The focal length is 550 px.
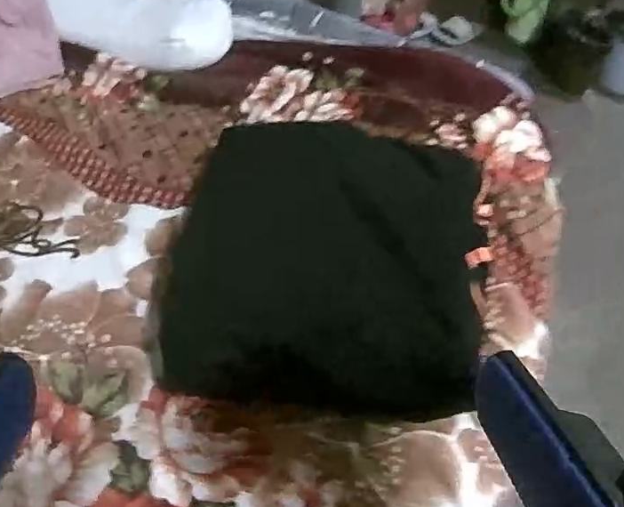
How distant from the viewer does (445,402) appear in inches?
17.26

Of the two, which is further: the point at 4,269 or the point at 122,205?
the point at 122,205

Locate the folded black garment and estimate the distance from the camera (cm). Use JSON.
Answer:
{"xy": [326, 271], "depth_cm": 48.7}

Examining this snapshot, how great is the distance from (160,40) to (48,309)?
43.1 centimetres

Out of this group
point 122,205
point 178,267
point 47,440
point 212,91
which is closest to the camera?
point 47,440

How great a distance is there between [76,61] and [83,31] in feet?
0.181

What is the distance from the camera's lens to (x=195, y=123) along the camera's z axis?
0.697m

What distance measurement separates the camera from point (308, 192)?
535mm

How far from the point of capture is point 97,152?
0.673 m

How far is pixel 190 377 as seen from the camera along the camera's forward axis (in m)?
0.464

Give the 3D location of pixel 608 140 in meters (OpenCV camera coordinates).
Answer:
(1.118, -0.391, 1.793)

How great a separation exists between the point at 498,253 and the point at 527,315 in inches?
3.05

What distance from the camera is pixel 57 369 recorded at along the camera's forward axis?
476mm

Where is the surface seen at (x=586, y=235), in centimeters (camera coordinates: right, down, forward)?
(82.3, -3.9, 148.5)

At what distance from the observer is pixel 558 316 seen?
1.303 meters

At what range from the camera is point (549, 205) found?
0.651m

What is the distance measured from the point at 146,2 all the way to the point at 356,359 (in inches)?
26.15

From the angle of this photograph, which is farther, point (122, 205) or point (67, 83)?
point (67, 83)
